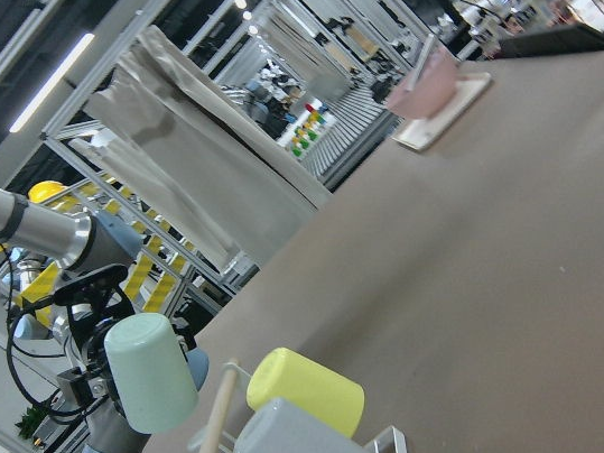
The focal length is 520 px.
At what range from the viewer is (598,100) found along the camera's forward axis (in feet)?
2.170

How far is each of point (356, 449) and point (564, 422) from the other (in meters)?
0.152

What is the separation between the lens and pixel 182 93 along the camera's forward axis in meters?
1.988

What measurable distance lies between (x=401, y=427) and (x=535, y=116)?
0.517 m

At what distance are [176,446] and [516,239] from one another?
79.9 centimetres

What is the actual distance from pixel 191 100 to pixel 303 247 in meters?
0.943

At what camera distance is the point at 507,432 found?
16.32 inches

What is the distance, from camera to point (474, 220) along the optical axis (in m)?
0.706

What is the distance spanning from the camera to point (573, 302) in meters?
0.453

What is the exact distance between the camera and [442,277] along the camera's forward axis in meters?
0.670

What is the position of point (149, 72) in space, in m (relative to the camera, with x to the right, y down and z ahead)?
(-0.578, -0.585, 1.957)

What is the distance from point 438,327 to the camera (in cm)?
59.5

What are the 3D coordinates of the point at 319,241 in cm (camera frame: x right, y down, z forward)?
(4.4, 3.7, 126.6)

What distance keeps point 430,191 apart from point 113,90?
154.1cm

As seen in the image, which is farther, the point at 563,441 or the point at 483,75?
the point at 483,75

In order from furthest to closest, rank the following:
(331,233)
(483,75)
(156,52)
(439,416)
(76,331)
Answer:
1. (156,52)
2. (331,233)
3. (483,75)
4. (76,331)
5. (439,416)

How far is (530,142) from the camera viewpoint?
0.734 meters

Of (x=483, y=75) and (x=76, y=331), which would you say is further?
(x=483, y=75)

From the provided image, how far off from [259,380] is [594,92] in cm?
58.0

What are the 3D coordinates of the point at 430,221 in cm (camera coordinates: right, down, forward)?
(20.5, -0.8, 82.2)

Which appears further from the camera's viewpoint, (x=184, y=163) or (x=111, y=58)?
(x=184, y=163)

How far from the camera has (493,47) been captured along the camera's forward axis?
1184 mm

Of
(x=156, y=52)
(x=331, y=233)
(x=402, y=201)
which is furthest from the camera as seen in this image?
(x=156, y=52)
